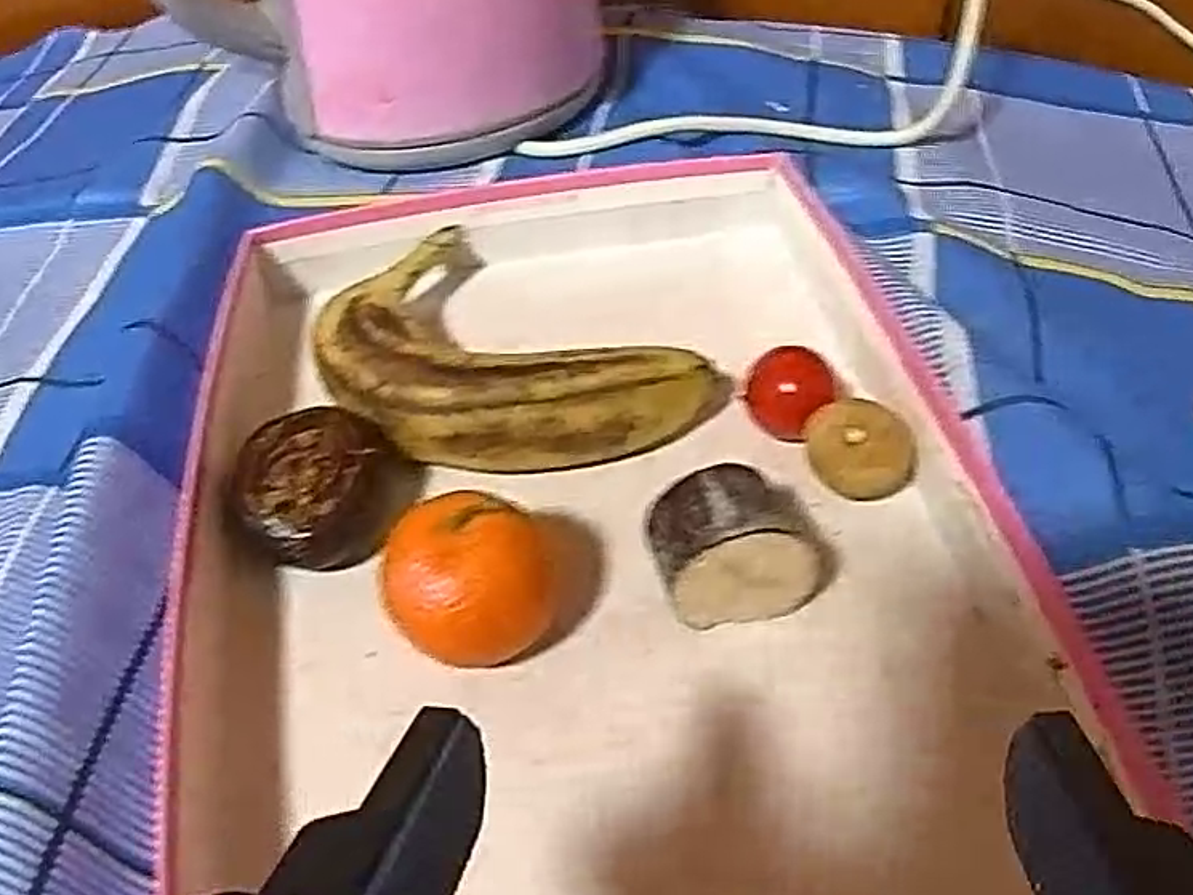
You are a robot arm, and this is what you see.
Shove the red tomato at pixel (791, 386) away from the dark round fruit at pixel (311, 469): does it go left or right in this picture? Answer: right
If this photo were rotated 180 degrees, which side would the red tomato at pixel (791, 386) be on, right or left? Answer: left
To grab the dark round fruit at pixel (311, 469) from the side while staying clear of the spotted banana, approach from its left or right side, camera's view? Answer: left
To slide the small tan fruit at pixel (857, 449) away from the spotted banana, which way should I push it, left or right, from the camera's view? Answer: right
